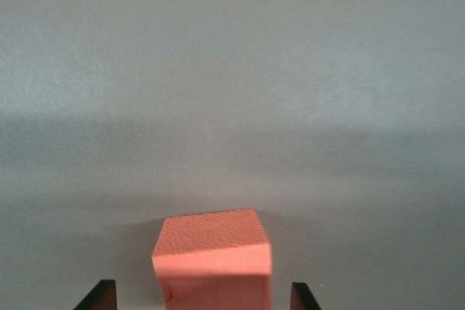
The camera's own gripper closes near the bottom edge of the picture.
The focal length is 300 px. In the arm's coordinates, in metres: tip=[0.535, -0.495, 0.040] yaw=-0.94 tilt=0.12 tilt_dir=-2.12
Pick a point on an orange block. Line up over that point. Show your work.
Orange block: at (214, 294)
Spot straight below the gripper: (204, 299)
Offset right in the image ≈ 0.005 m
Offset up in the image ≈ 0.012 m
Image right, in the arm's axes = (cos(yaw), sin(yaw)) = (cos(-0.94), sin(-0.94)) = (0.590, -0.808)
Image up, in the arm's axes = (-sin(yaw), cos(yaw)) = (0.808, 0.590)
Move = offset right * image right + offset up * image up = 0.005 * (0.590, -0.808) + 0.012 * (0.808, 0.590) = (0.013, 0.003) m
Target = tip + move = (0.535, -0.495) + (0.013, 0.003) = (0.548, -0.492) m
Length of the move = sqrt(0.013^2 + 0.003^2) = 0.013 m
Lined up already (within 0.02 m)? 0.013 < 0.02, so yes
